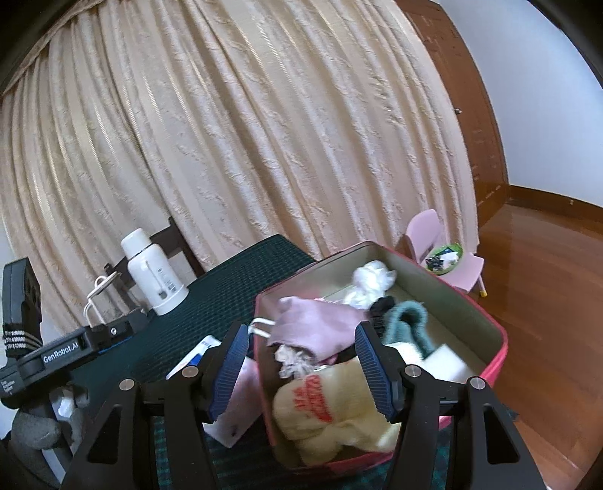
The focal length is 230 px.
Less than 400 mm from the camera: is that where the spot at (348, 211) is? Nope.
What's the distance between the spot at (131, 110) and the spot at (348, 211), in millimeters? About 894 mm.
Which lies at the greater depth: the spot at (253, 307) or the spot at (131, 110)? The spot at (131, 110).
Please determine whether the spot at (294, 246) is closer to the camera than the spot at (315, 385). Nope.
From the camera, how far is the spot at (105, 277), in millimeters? About 530 mm.
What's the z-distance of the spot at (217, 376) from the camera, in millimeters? About 75 mm.
